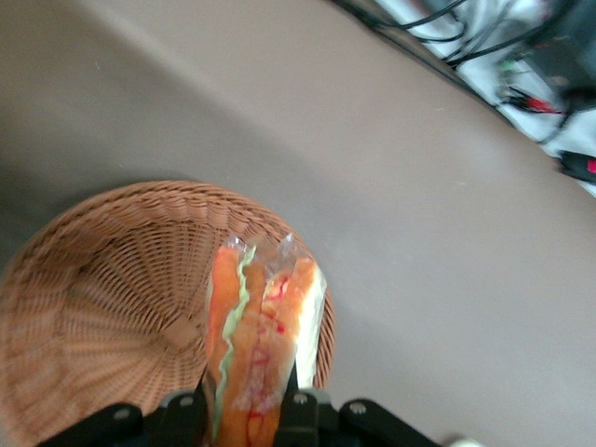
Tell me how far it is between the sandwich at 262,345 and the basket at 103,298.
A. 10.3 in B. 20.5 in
A
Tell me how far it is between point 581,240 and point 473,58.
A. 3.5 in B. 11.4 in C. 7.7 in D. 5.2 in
B
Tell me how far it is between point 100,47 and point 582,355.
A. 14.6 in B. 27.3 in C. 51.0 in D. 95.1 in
B
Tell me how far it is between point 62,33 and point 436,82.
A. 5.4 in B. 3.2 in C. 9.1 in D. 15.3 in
D
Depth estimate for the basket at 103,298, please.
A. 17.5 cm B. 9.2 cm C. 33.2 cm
C
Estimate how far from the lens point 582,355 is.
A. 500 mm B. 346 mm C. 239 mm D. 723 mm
A
